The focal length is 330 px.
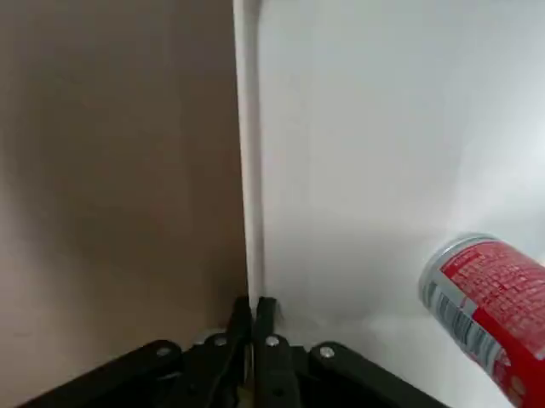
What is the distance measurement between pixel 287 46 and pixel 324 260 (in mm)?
94

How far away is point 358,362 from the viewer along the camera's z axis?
97 mm

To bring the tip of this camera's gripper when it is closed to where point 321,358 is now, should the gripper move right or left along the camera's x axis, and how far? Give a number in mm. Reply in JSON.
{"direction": "right", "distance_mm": 23}

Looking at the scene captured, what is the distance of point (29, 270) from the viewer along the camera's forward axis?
0.505 ft

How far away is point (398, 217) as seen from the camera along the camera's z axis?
0.500 ft

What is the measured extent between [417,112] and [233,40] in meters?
0.080

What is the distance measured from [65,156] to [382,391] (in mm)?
143

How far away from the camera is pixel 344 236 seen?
15.4 centimetres

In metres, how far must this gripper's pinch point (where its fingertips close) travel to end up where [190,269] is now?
0.040

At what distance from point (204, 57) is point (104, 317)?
0.452ft

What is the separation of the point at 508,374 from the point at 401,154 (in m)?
0.089

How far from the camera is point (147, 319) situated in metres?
0.174

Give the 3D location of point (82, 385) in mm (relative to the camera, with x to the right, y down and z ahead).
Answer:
(-51, 47, 88)

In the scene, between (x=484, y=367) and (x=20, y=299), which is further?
(x=20, y=299)

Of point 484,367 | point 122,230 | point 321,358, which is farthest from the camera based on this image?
point 122,230

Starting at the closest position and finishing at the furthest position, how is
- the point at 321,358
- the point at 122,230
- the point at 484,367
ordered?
the point at 321,358 < the point at 484,367 < the point at 122,230

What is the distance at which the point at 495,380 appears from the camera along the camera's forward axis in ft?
0.379

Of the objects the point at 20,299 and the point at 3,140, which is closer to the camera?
the point at 3,140

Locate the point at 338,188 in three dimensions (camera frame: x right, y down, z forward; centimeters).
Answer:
(2.8, -0.9, 14.6)

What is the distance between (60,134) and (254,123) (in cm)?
7.8

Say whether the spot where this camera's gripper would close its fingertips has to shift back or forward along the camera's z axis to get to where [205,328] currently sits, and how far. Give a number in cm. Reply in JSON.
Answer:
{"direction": "forward", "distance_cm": 2.3}

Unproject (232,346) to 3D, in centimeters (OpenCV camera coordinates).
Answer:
(-1.4, 4.5, 10.8)

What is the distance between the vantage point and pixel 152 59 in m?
0.125

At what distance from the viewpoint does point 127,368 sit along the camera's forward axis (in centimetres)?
9.5

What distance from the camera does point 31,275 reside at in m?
0.155

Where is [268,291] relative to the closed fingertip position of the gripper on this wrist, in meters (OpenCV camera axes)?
(0.006, -0.010, 0.004)
